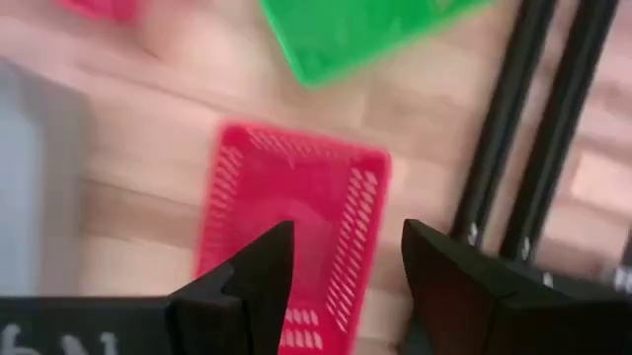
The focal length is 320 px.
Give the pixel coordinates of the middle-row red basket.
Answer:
(299, 224)

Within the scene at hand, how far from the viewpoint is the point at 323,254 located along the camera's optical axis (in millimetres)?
283

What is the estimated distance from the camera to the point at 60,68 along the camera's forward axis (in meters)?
0.228

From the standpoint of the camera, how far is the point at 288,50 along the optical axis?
0.692ft

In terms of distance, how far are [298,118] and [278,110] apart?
0.018 metres

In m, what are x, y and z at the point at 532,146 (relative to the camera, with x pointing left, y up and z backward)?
(-0.208, 0.032, -0.309)

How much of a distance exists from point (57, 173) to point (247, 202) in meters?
0.140

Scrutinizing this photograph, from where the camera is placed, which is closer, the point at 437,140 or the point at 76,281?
the point at 76,281

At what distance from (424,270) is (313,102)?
0.680ft

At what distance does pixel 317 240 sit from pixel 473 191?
0.502 ft

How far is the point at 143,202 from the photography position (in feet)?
0.822

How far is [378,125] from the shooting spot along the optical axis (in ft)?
0.939

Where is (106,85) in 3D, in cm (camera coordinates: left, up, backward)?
(15.8, 7.0, -23.6)

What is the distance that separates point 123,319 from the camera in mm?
35

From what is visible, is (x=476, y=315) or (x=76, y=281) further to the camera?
(x=76, y=281)

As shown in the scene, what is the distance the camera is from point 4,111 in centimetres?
22.1

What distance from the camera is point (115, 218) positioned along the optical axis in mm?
247

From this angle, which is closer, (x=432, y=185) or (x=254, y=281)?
(x=254, y=281)
